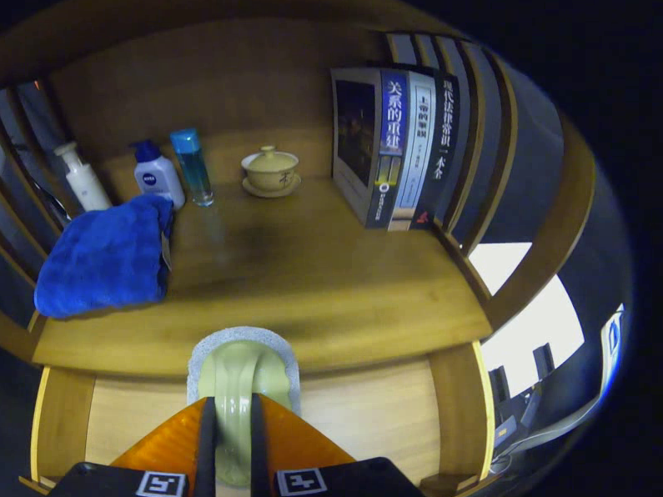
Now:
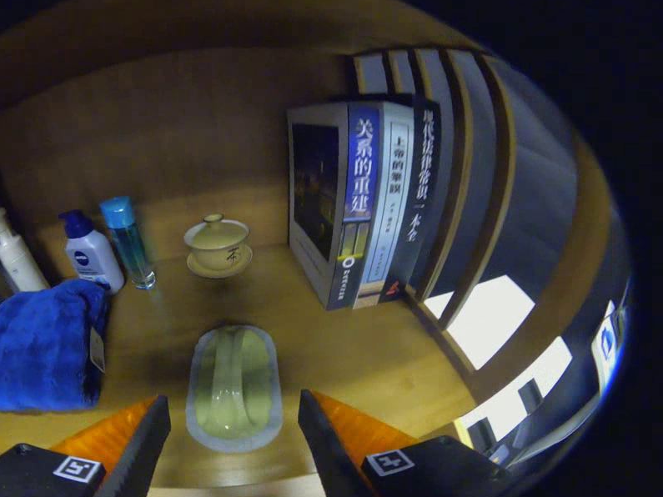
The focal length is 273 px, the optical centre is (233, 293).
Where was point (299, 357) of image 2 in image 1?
[341, 262]
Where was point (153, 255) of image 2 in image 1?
[213, 179]
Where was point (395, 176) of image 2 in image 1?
[421, 124]
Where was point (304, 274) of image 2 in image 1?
[346, 202]
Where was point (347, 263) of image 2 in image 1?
[383, 188]
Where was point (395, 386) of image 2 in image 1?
[421, 295]
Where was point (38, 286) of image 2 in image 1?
[104, 206]
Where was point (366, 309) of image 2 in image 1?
[399, 232]
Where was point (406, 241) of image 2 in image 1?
[433, 178]
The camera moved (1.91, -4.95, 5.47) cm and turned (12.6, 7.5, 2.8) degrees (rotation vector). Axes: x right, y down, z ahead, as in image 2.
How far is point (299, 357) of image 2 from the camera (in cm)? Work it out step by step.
Match in image 1: (341, 262)
Lens distortion: too large to triangulate
Depth by eye ≈ 25.3 cm
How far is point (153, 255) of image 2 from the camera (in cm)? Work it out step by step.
Match in image 1: (213, 179)
Lens distortion: too large to triangulate
Depth by eye ≈ 41.4 cm
